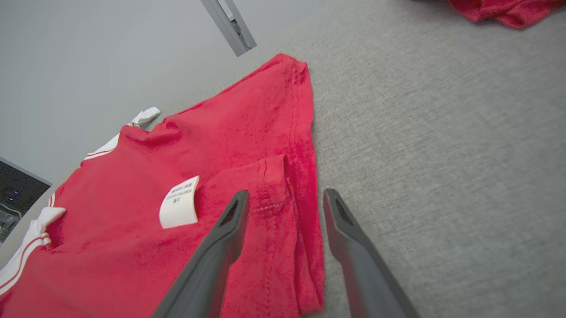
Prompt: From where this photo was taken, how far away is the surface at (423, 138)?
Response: 4.6 in

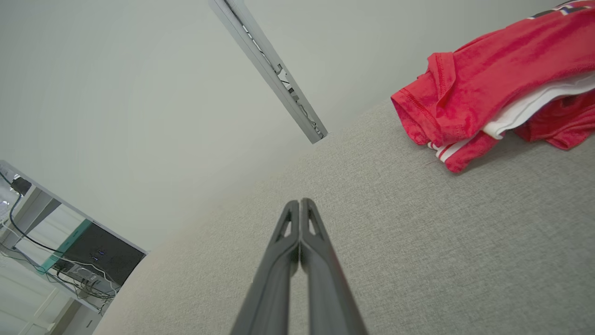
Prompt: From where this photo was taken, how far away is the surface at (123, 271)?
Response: 62.3 in

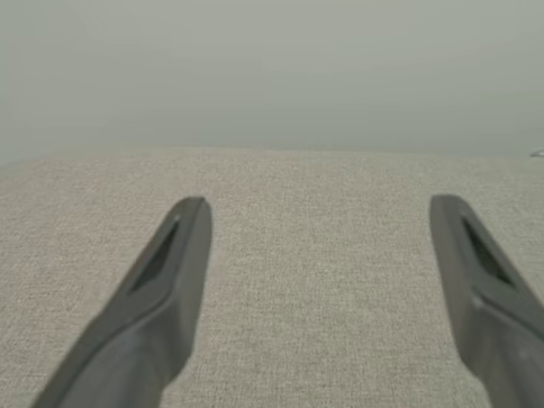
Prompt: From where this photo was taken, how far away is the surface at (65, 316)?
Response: 12.4 in

